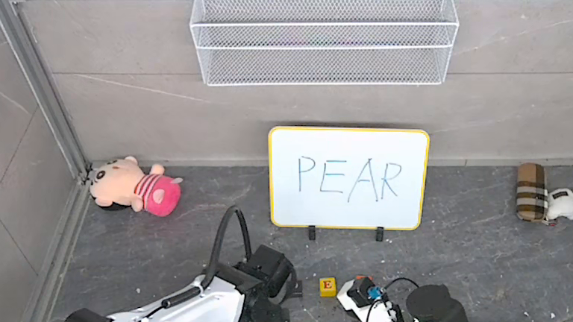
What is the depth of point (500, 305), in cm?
101.0
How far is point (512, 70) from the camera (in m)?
1.082
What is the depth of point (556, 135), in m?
1.216
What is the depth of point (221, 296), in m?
0.634
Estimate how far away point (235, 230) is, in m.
1.120
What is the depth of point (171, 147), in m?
1.242
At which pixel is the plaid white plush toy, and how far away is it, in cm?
(534, 203), 111.9 cm
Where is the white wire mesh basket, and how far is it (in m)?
(234, 44), 0.956 m
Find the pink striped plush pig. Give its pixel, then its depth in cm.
(116, 183), 110.7 cm
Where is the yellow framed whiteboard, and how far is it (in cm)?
(354, 177), 105.0 cm
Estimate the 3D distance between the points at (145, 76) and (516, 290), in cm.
83.8
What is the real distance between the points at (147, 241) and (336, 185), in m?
0.399
